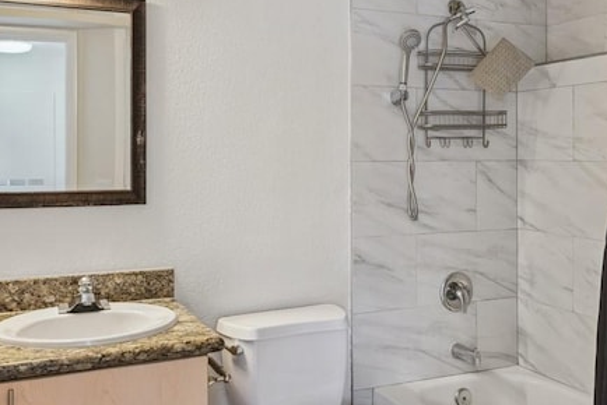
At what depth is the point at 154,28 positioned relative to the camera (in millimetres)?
2218

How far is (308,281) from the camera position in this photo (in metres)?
2.53

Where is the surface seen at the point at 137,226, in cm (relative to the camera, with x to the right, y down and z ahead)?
(-59, 9, 224)

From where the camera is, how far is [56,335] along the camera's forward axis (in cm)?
198

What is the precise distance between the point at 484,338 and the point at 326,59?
55.7 inches

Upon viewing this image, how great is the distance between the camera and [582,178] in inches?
104

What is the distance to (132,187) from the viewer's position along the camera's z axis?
2197 mm

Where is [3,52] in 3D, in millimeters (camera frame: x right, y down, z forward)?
(-967, -484, 2000)

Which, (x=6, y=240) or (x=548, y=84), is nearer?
(x=6, y=240)

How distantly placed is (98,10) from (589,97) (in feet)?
6.32

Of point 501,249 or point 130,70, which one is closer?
point 130,70

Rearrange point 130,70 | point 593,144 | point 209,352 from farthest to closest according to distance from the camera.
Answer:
point 593,144 > point 130,70 > point 209,352

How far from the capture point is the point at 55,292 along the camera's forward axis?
2.12 m

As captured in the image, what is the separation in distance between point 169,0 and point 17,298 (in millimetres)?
1144

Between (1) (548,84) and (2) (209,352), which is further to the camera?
(1) (548,84)

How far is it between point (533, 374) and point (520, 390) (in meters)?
0.11

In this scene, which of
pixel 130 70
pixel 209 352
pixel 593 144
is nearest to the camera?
pixel 209 352

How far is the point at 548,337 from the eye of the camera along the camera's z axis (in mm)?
2819

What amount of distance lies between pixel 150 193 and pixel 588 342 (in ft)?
6.01

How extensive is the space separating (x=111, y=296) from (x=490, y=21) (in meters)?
1.97

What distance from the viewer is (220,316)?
2377mm

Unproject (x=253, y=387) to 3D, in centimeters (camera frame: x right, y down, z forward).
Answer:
(-17, 63, 219)

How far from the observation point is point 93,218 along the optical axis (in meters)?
2.18
